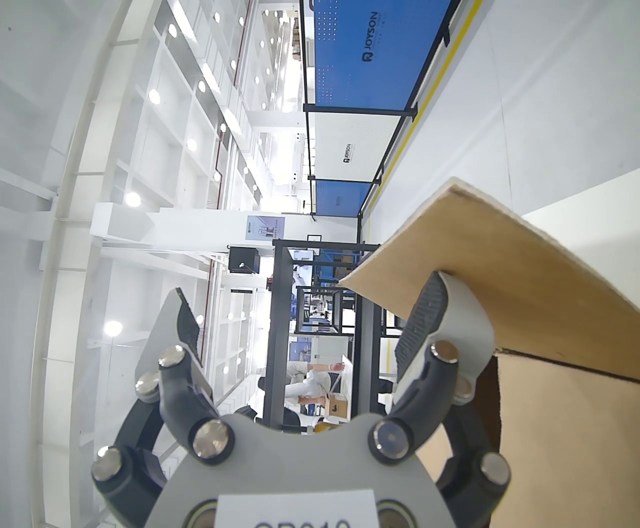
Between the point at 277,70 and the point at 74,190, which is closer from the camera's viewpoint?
the point at 74,190

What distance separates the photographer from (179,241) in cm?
399.2

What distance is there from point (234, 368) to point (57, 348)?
3.703 m

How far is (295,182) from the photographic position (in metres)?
5.660

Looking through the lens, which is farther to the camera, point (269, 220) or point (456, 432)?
point (269, 220)

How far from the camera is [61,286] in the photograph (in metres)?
2.812

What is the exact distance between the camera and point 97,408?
345.1 centimetres

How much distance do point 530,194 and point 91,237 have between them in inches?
162.24

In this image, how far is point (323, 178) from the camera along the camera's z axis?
3571 millimetres

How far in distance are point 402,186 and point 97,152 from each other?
371.4 cm

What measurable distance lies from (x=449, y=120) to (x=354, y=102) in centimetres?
103.4

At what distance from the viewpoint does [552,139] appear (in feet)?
2.989

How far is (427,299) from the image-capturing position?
0.088 meters

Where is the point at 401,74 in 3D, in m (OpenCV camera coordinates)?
(0.820, -1.691, 2.047)

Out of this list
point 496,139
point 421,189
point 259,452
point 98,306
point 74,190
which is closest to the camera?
point 259,452

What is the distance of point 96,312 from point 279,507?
190.39 inches

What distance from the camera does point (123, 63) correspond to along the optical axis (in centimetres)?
285.0

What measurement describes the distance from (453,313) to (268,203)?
19.715 feet

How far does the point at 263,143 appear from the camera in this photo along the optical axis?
5.783 m

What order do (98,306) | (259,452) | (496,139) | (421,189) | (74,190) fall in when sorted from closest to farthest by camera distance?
(259,452)
(496,139)
(421,189)
(74,190)
(98,306)

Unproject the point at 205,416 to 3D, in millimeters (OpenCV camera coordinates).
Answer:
(-27, 40, 62)

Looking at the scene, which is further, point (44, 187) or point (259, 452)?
point (44, 187)

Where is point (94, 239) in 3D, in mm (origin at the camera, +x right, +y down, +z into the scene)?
(-2685, -291, 2905)
